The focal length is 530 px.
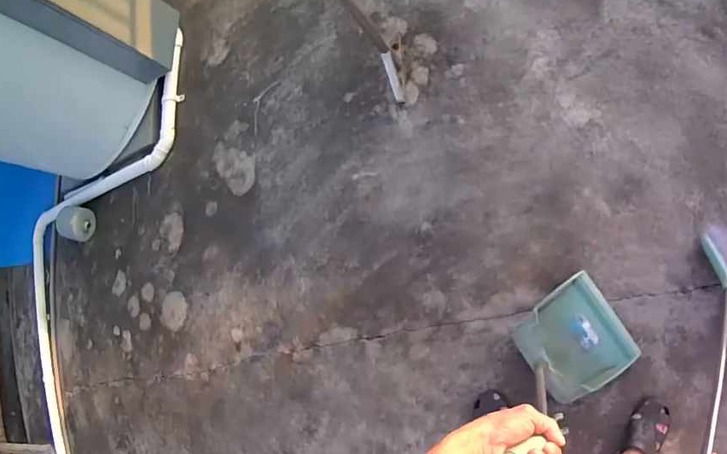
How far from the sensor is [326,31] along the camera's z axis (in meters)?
1.507

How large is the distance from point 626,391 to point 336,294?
760 mm

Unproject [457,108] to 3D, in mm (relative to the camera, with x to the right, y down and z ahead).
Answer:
(225, -305, 1300)

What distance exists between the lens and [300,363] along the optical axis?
1.363 meters

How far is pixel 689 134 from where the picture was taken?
107.1cm

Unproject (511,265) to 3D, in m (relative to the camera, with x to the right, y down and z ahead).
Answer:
(0.351, 0.091, 1.208)

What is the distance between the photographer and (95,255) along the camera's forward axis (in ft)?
5.672

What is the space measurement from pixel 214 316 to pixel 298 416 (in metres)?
0.391

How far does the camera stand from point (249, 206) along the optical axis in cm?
149.5

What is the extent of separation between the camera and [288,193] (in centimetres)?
145.6

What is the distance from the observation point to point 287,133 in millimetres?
1498

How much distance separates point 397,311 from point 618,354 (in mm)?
545

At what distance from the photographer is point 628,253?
3.649ft

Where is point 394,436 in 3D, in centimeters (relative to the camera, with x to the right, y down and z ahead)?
(6.2, 51.3, 122.7)

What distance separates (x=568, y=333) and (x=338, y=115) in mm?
833

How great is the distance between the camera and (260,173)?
58.95 inches
